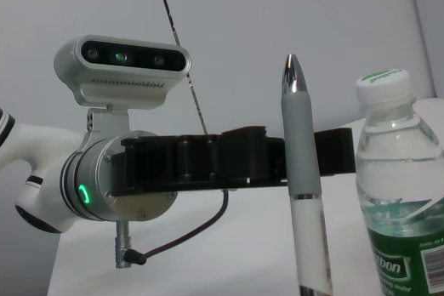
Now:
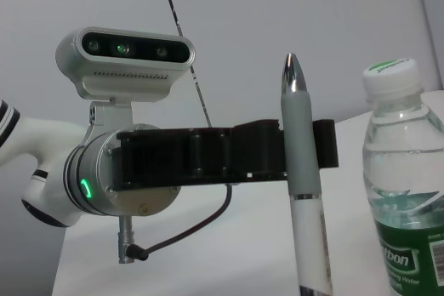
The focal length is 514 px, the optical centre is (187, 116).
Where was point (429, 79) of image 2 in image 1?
[422, 87]
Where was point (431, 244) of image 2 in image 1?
[423, 252]
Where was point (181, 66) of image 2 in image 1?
[177, 75]
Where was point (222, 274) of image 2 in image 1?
[216, 280]
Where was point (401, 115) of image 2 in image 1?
[394, 124]
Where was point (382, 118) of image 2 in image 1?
[374, 127]
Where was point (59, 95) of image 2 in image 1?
[55, 100]
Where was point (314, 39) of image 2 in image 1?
[309, 46]
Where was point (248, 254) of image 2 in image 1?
[243, 260]
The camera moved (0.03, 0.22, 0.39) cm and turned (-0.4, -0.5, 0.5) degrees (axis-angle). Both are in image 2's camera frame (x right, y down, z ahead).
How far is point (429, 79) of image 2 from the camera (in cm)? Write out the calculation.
Same point in image 1: (422, 87)
Lens distortion: small
With the camera's turn undone = (422, 87) rotated by (0.4, 0.5, -0.5) degrees = (427, 81)
Disparity in x = 427 - 429 = -2 px, too small to triangulate
Estimated depth ≈ 79.4 cm
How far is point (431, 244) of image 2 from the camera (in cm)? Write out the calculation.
Same point in image 1: (423, 252)
Lens distortion: small
With the camera's turn undone = (423, 252) rotated by (0.4, 0.5, -0.5) degrees = (429, 247)
Disparity in y = 247 - 244 = 3 px, too small to triangulate
Estimated depth ≈ 31.3 cm
